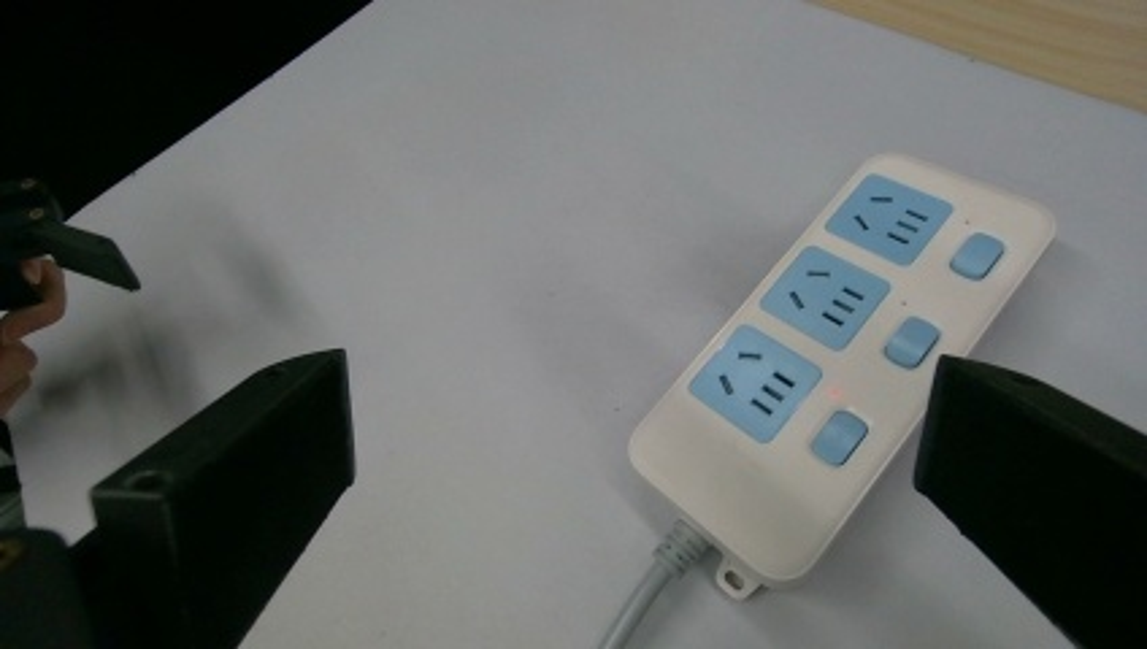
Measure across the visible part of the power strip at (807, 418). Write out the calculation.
True size ≈ 6.9 cm
Opposite edges: (707, 345), (881, 473)
Apparent size = sqrt((881 - 707)^2 + (473 - 345)^2) = 216 px
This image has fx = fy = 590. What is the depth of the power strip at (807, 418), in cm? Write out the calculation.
Distance from the camera = focal length * true size / apparent size = 590 * 6.9 / 216 = 18.8 cm
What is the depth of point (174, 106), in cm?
53.1
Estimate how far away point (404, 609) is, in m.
0.23
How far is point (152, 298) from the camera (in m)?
0.37
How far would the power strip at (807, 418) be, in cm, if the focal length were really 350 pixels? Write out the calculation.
Distance from the camera = focal length * true size / apparent size = 350 * 6.9 / 216 = 11.2 cm
